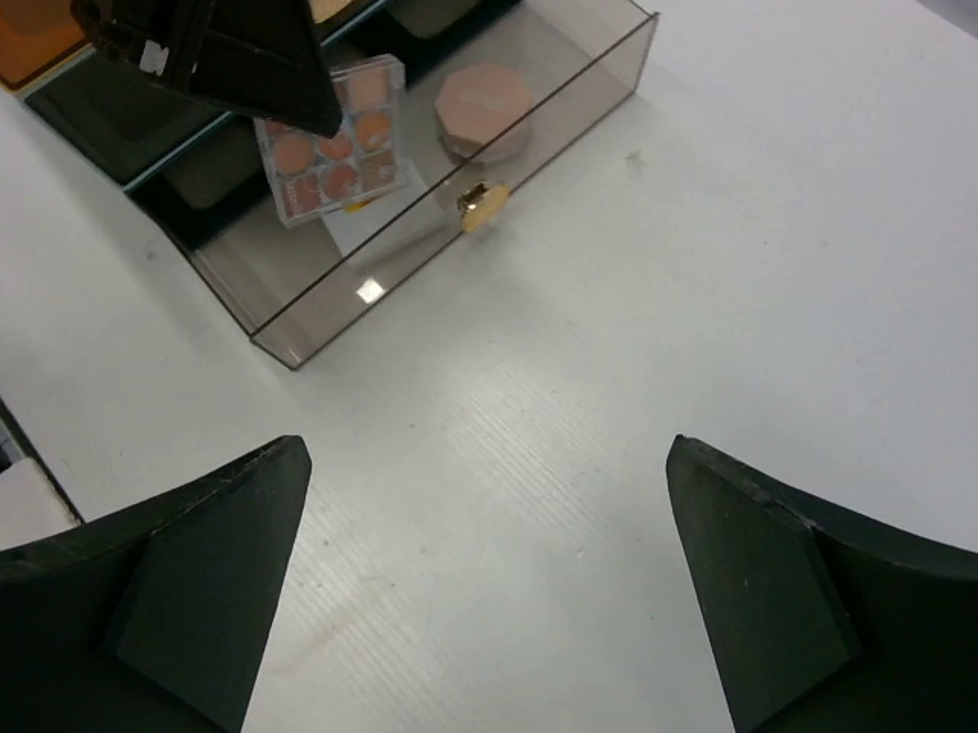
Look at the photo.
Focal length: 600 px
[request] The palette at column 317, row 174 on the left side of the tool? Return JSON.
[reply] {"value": true}
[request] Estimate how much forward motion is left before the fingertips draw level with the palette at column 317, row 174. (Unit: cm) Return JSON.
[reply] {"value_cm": 18.1}
